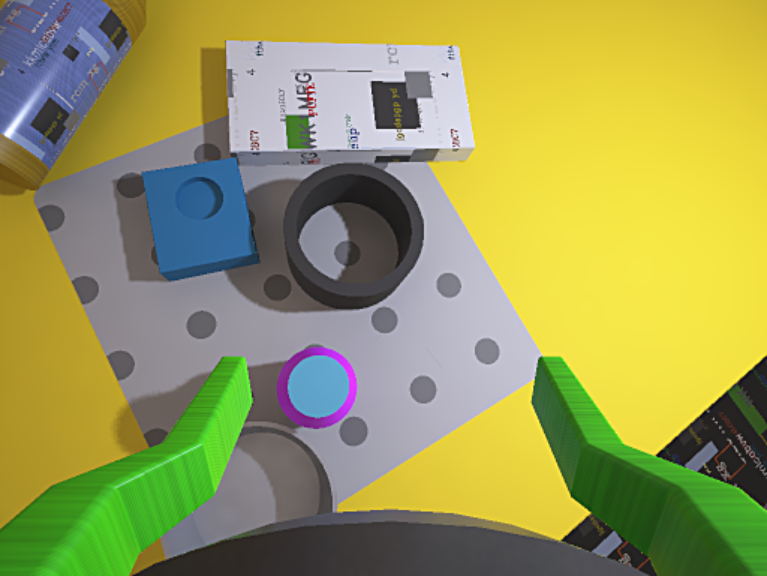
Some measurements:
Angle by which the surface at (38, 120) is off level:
61°
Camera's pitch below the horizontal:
74°
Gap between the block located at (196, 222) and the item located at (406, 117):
0.5 centimeters
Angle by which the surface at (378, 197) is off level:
90°
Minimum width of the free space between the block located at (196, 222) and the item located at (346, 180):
1.9 centimeters
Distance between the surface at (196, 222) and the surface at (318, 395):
16.0 centimeters
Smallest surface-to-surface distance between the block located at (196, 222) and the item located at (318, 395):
7.7 centimeters
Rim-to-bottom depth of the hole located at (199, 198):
0.7 centimeters
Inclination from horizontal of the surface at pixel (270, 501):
0°
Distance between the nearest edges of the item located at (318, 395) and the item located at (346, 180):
3.6 centimeters
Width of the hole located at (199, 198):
3.1 centimeters
